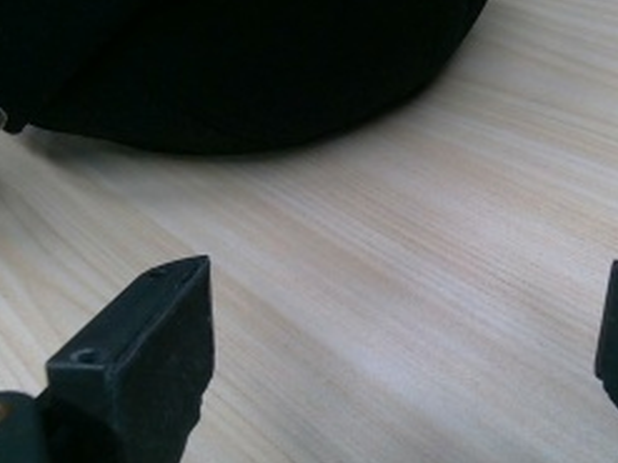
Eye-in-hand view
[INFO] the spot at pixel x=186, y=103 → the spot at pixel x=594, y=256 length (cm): 12.8
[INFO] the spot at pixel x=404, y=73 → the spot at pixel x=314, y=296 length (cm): 8.4
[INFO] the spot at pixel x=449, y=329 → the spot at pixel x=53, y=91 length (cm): 12.9
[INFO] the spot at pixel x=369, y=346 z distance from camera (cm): 14.1
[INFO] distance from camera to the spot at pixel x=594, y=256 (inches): 5.8
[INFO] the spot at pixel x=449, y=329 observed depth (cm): 14.0
